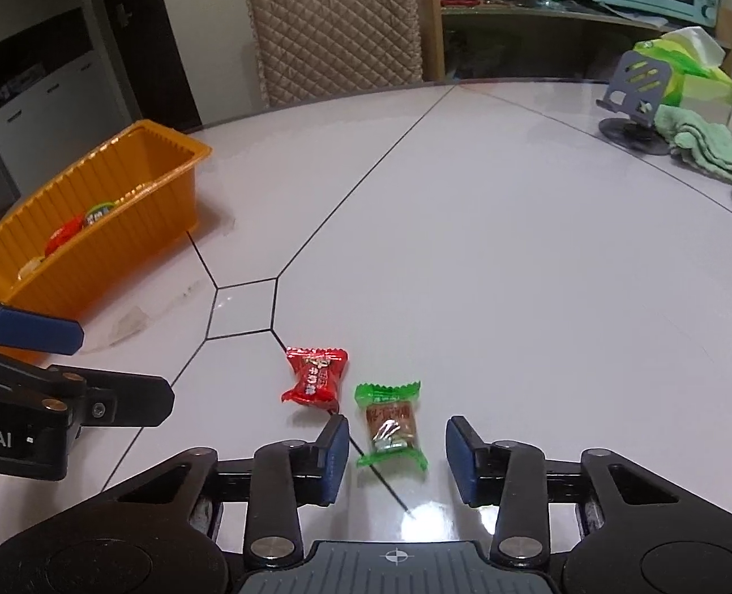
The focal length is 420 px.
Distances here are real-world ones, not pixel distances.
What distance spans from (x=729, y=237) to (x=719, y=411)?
0.582 feet

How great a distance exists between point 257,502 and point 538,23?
4.809 ft

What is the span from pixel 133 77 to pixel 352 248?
318.1cm

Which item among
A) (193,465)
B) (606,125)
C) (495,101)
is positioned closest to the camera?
(193,465)

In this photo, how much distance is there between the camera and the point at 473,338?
224 mm

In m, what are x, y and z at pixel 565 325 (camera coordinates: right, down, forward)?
(0.112, 0.015, 0.219)

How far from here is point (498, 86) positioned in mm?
490

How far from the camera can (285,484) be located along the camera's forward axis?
0.248 feet

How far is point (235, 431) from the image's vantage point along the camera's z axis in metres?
0.20

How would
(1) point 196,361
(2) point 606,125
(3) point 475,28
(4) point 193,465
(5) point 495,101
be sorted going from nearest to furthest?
(4) point 193,465, (1) point 196,361, (2) point 606,125, (5) point 495,101, (3) point 475,28

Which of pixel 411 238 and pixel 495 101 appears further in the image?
pixel 495 101

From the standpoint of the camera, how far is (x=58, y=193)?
0.37 metres

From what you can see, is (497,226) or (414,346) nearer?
(414,346)

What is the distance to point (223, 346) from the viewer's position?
0.25 metres

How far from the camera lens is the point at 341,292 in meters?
0.26

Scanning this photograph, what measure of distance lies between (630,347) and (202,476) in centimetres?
22.0

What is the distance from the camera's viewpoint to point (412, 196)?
32.5cm

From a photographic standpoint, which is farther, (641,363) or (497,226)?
(497,226)

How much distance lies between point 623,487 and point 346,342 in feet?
0.58

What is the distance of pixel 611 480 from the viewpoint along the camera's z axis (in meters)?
0.07

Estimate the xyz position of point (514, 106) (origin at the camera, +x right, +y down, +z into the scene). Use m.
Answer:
(0.169, -0.225, 0.436)

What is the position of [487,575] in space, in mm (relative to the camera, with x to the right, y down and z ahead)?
(16, 39, 48)

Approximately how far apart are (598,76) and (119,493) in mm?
1388
